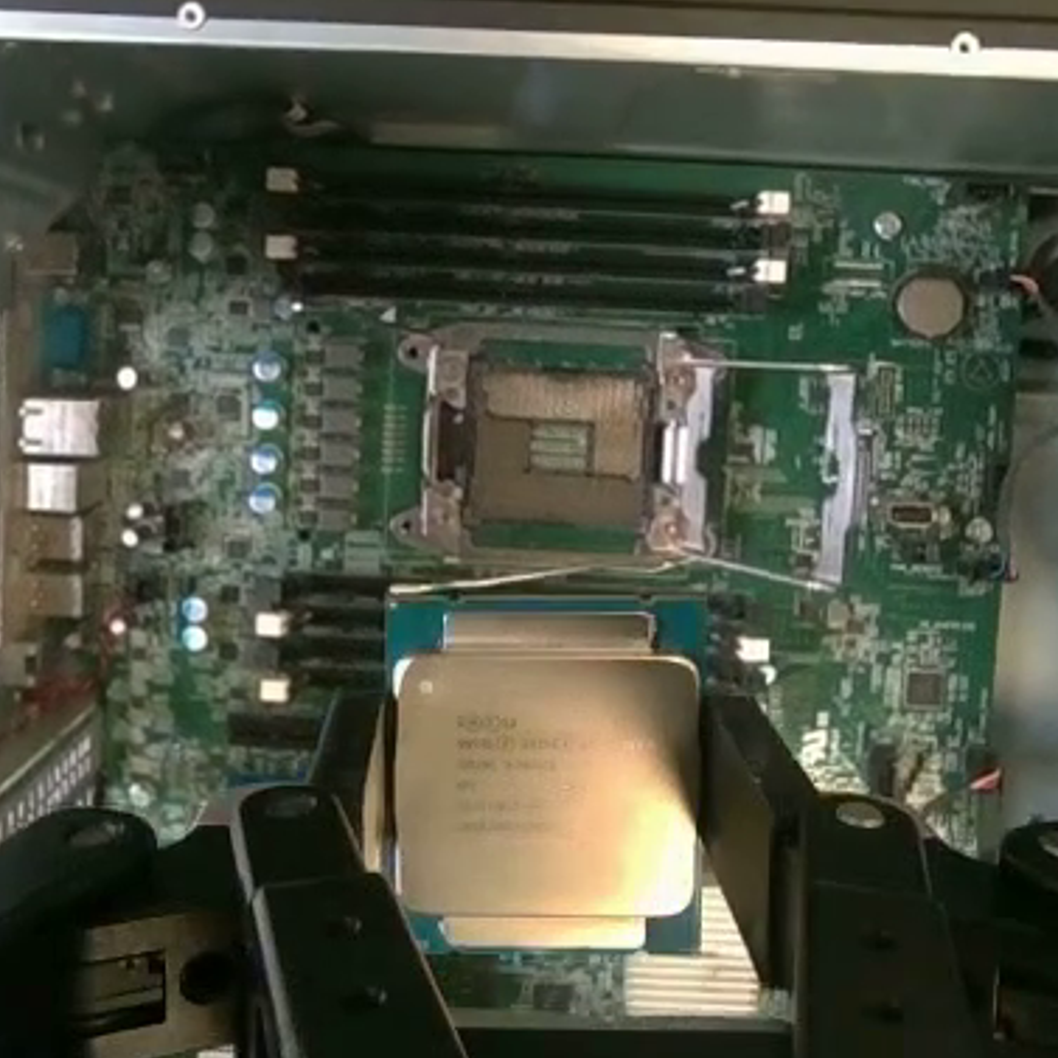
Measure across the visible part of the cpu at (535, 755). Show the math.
True size ≈ 4.4 cm
Edge pixels: (531, 948), (540, 597)
Size in the image = sqrt((540 - 531)^2 + (948 - 597)^2) = 351 px
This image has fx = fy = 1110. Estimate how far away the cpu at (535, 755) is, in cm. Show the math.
Distance from the camera = focal length * true size / size in the image = 1110 * 4.4 / 351 = 13.9 cm
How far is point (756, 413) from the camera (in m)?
0.35
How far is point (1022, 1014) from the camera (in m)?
0.10
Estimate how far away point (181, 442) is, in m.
0.35
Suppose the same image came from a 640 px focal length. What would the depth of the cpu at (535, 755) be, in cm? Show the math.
Distance from the camera = focal length * true size / size in the image = 640 * 4.4 / 351 = 8.0 cm
